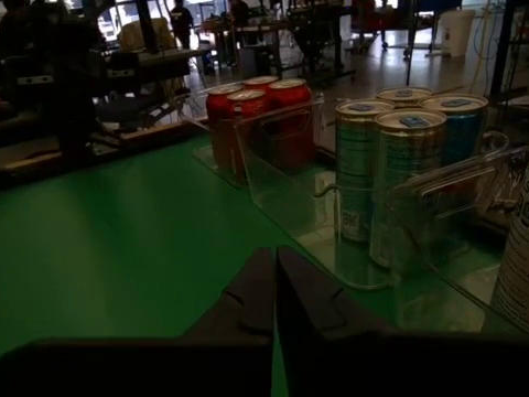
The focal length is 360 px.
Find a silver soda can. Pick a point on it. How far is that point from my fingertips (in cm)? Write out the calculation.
Where the fingertips would meet: at (264, 261), depth ≈ 10.9 cm
Silver soda can: at (357, 131), depth ≈ 31.9 cm
Ahead = object depth − fingertip depth = 31.9 − 10.9 = 21.0 cm
Right of the fingertips ≈ 10.4 cm
Down from the fingertips ≈ -7.9 cm
Total distance = √(ahead² + right² + down²) = √(21.0² + 10.4² + (-7.9)²) = 24.7 cm
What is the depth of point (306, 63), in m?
4.49
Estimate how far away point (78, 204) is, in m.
0.56
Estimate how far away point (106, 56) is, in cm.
55.9
